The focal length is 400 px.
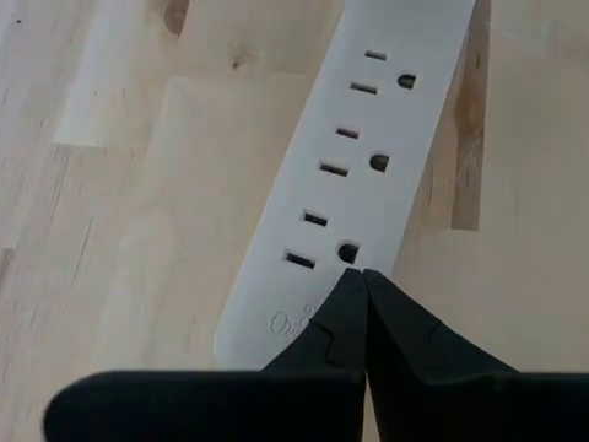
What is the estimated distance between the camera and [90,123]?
0.458 ft

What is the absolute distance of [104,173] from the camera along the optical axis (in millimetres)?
134

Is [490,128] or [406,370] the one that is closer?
[406,370]

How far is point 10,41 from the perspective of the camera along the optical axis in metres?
0.153

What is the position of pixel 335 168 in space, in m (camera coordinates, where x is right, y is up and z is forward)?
(0.013, 0.016, 0.121)

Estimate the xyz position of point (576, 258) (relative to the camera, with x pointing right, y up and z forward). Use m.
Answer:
(0.076, -0.010, 0.101)

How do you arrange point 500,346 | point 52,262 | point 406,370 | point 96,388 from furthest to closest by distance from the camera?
point 52,262 > point 500,346 > point 406,370 > point 96,388

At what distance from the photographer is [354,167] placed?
119mm

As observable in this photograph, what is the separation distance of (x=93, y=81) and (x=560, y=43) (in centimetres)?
15.6

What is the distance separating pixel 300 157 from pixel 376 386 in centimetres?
6.9

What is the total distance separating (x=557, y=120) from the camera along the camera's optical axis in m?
0.114

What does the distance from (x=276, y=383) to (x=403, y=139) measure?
3.93 inches

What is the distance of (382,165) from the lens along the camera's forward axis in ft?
0.392

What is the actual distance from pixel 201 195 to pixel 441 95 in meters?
0.081

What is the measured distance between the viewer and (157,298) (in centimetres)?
12.2

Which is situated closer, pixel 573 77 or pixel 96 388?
pixel 96 388

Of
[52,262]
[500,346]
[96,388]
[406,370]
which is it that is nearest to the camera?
[96,388]

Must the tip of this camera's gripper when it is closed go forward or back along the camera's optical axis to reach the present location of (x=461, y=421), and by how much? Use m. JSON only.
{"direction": "back", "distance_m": 0.063}

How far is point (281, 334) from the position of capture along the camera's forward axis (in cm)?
11.1

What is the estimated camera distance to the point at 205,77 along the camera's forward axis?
0.449 feet

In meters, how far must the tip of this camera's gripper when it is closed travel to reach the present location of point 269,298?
0.027

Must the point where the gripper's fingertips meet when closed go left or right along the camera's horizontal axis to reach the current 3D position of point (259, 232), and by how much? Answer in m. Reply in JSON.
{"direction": "left", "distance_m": 0.030}

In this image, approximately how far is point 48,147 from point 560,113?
166 millimetres

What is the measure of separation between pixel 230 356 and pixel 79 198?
0.072m

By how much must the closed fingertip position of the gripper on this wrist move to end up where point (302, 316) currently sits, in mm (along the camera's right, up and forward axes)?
(-17, -7, 3)

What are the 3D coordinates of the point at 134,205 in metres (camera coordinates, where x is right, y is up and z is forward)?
(-0.050, 0.005, 0.130)

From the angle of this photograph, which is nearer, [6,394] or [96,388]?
[96,388]
